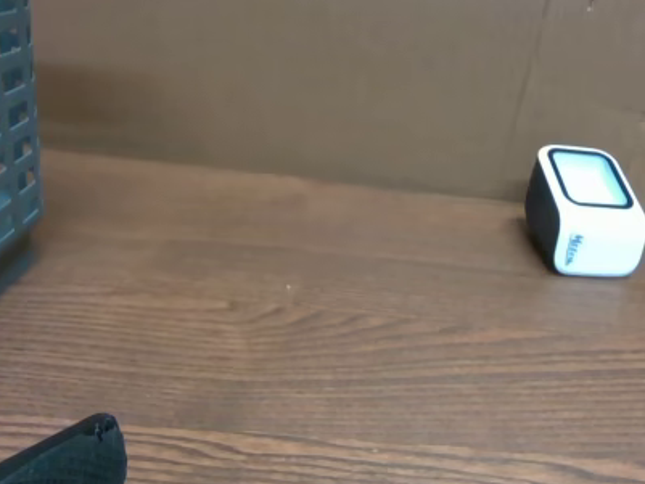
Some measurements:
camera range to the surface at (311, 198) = 0.58 meters
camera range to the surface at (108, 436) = 0.09 meters
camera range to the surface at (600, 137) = 0.56 meters
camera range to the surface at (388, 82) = 0.57 meters
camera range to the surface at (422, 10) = 0.53 meters
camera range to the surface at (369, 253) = 0.48 meters
